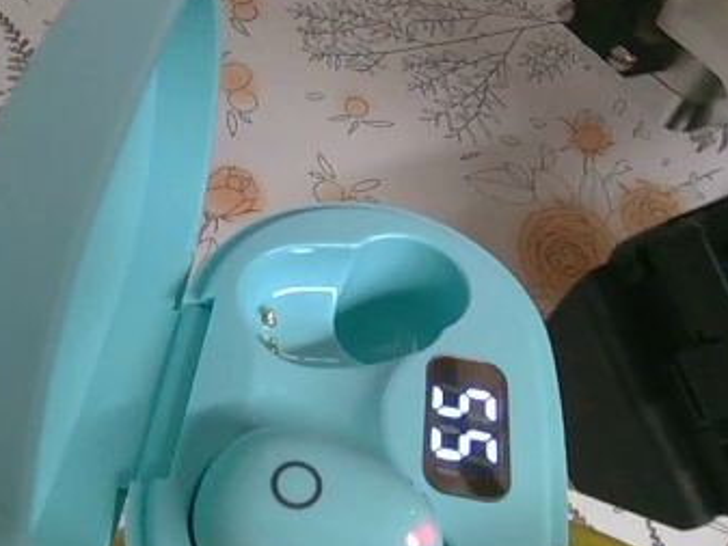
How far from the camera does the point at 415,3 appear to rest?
31.8 cm

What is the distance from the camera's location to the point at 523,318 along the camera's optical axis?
90mm

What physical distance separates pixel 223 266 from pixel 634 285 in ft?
0.402

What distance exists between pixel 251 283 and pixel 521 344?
0.029 metres

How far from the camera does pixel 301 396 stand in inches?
3.17

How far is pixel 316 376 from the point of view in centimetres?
8.2

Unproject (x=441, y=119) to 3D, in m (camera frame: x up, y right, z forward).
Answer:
(0.054, 0.027, 0.297)

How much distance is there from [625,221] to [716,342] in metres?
0.145

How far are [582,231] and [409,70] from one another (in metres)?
0.084

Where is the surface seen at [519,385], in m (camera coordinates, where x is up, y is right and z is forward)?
(-0.011, 0.015, 0.084)

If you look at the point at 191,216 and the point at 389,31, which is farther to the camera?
the point at 389,31

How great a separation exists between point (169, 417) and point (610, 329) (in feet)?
0.432

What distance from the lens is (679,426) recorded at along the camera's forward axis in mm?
187

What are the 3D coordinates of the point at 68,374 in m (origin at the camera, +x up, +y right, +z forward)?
(-0.009, -0.025, 0.070)

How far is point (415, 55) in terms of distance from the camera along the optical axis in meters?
0.307

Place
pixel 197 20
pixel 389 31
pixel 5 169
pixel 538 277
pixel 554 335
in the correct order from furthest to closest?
pixel 389 31, pixel 538 277, pixel 554 335, pixel 197 20, pixel 5 169

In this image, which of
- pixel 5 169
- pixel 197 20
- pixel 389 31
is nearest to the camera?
pixel 5 169

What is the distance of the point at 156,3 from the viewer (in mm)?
63

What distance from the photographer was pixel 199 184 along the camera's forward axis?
0.309ft

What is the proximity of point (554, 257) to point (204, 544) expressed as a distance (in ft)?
0.762

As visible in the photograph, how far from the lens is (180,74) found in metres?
0.085

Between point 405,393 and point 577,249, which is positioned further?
point 577,249
